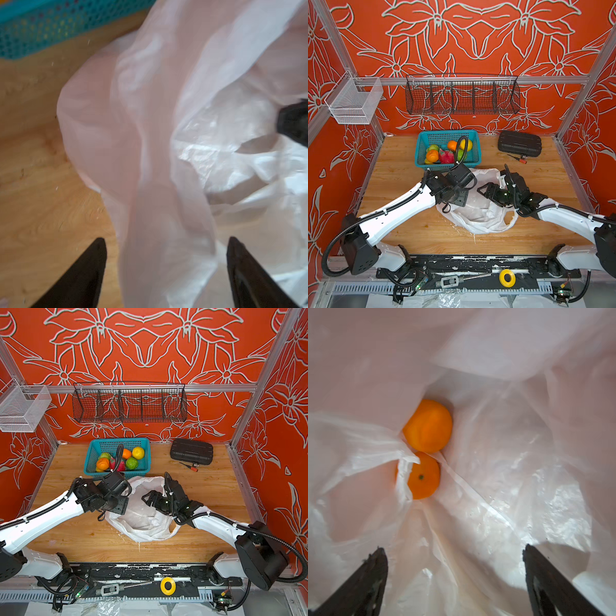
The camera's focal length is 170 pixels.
Query: From this vantage point, how far off is the surface at (225, 117)? In cm, please.
Result: about 25.4 cm
Query: Depth reading at the surface at (28, 285)? In cm, please.
Result: about 29.6 cm
Query: How far from the camera would you say the surface at (124, 16) is? In cm, please.
Result: about 26.0 cm
Query: What's the z-distance of the surface at (238, 145) from the camera? In cm, please.
Result: about 25.4 cm
